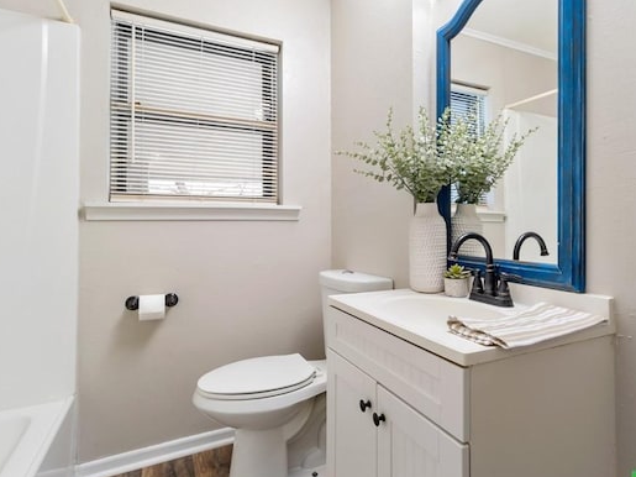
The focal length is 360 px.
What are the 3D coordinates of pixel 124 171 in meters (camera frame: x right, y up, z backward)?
(-0.87, 0.30, -1.67)

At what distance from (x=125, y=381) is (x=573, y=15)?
2.04 meters

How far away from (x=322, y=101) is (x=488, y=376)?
66.3 inches

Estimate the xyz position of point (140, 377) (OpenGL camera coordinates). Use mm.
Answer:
(-787, -619, -1643)

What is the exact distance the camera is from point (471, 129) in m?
1.21

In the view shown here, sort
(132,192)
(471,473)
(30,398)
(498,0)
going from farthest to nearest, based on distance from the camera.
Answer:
(132,192) → (30,398) → (498,0) → (471,473)

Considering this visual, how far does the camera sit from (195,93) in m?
1.77

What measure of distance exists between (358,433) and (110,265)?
1251mm

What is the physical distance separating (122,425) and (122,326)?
0.43m

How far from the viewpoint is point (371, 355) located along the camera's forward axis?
36.7 inches

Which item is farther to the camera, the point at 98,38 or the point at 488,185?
the point at 98,38

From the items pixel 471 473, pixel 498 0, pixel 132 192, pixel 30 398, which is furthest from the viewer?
pixel 132 192

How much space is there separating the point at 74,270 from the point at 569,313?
172cm

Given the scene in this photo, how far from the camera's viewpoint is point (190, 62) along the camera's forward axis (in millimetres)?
1766

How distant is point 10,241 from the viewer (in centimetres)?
142

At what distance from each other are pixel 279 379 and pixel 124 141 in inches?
49.1

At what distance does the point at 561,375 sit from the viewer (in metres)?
0.73

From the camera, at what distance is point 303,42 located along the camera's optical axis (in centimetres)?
194

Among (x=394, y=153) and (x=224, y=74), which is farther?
(x=224, y=74)

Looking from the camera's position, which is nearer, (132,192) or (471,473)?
(471,473)

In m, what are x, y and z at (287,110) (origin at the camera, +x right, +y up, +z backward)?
(-0.16, 0.66, -1.89)

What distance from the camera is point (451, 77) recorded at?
1289mm

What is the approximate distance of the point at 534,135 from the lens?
1020 millimetres
